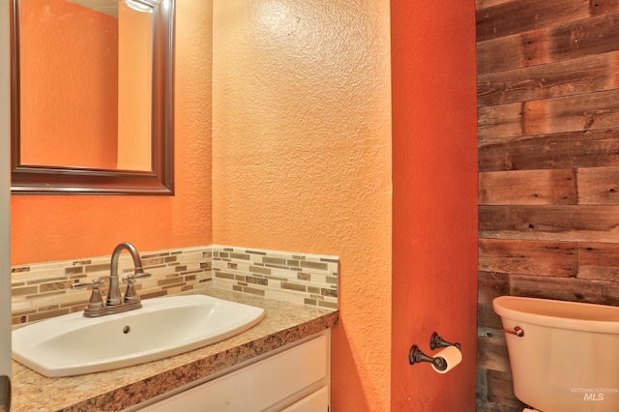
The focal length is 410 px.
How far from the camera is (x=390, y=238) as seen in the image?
43.0 inches

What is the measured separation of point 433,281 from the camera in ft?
4.31

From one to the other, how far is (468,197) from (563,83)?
0.51 metres

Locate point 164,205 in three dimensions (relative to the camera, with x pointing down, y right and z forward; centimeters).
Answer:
(0, -49, 139)

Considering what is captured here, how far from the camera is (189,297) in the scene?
1286 mm

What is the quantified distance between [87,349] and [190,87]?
2.98 feet

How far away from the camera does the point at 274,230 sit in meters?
1.34

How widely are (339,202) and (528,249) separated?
0.81 metres

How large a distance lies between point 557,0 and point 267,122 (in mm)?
1133

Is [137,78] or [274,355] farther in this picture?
[137,78]

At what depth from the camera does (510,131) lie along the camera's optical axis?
1.57m

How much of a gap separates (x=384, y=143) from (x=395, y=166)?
0.22ft

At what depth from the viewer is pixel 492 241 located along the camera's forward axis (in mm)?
1600

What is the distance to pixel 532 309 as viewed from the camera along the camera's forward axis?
57.0 inches

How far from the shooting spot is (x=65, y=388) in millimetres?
703

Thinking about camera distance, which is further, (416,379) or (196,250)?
(196,250)

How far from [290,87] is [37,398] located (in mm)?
1000

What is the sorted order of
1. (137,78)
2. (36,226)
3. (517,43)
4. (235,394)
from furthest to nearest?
(517,43) > (137,78) > (36,226) > (235,394)

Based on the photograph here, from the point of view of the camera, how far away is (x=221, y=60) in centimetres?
150

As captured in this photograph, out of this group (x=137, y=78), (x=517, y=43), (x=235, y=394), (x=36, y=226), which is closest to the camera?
(x=235, y=394)

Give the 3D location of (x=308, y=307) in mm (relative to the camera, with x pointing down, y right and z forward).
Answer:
(304, -4, 1238)

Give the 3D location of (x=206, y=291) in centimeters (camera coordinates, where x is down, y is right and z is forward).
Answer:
(30, -37, 146)
